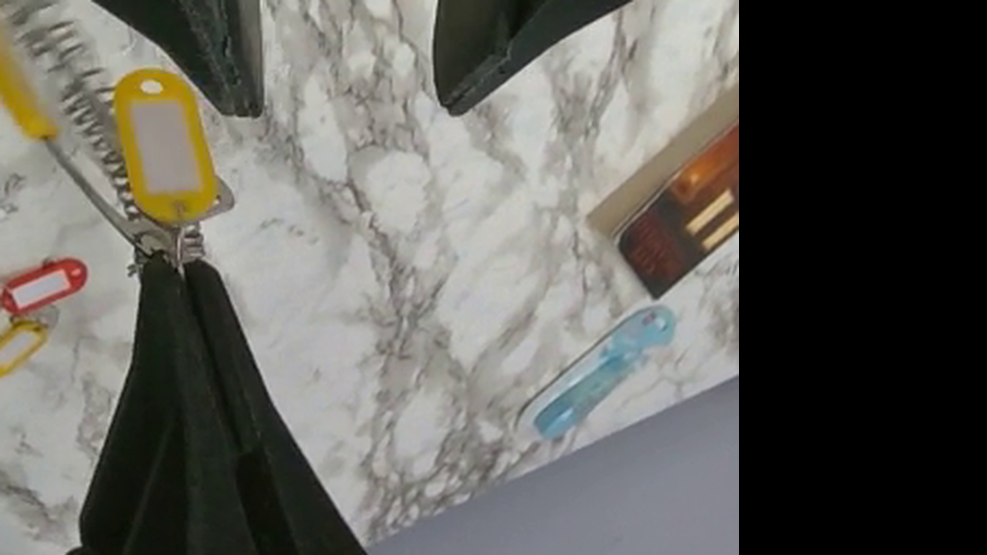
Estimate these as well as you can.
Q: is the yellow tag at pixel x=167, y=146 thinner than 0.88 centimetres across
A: No
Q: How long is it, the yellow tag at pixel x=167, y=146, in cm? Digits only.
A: 4.4
